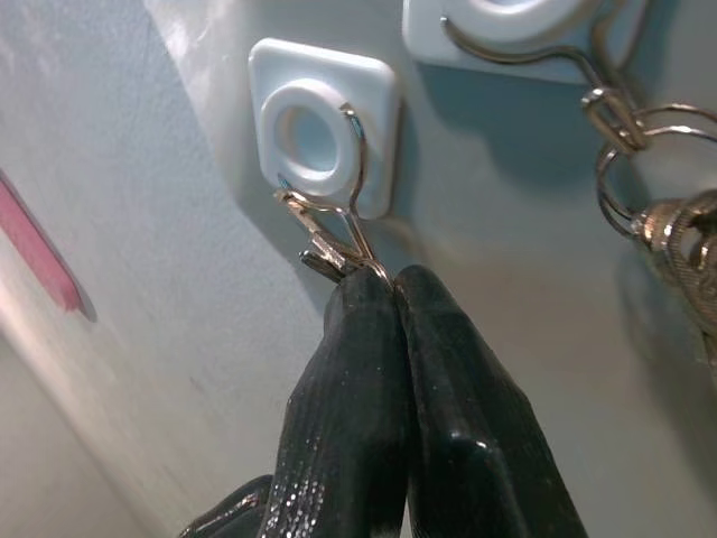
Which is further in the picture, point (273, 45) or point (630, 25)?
point (273, 45)

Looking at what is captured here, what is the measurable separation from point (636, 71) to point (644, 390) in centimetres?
6.2

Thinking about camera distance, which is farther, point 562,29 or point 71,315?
point 71,315

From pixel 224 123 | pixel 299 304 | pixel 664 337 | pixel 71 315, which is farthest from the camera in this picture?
pixel 71 315

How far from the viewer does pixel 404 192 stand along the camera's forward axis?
10.4 cm

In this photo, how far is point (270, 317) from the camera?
0.19 m

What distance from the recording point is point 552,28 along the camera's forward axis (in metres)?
0.06

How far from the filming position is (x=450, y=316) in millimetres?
75

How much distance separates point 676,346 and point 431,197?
5.4 cm

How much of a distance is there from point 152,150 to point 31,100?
12.5cm

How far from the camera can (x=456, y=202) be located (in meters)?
0.10

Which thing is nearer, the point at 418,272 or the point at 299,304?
the point at 418,272

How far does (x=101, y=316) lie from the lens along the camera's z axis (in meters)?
0.39

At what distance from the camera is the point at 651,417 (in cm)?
9.2

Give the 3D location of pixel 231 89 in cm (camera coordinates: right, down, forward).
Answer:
(-3.7, -5.0, 12.8)

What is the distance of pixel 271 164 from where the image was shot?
0.406 feet

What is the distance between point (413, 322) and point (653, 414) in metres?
0.06

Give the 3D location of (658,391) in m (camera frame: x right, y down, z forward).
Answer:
(0.059, 0.025, 0.088)

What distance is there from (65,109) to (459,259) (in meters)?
0.24

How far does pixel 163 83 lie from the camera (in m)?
0.17

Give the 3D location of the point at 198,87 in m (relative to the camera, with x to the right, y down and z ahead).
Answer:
(-0.053, -0.057, 0.146)

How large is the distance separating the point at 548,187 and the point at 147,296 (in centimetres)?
28.4

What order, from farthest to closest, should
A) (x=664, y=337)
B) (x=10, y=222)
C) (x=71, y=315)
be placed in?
(x=71, y=315) → (x=10, y=222) → (x=664, y=337)
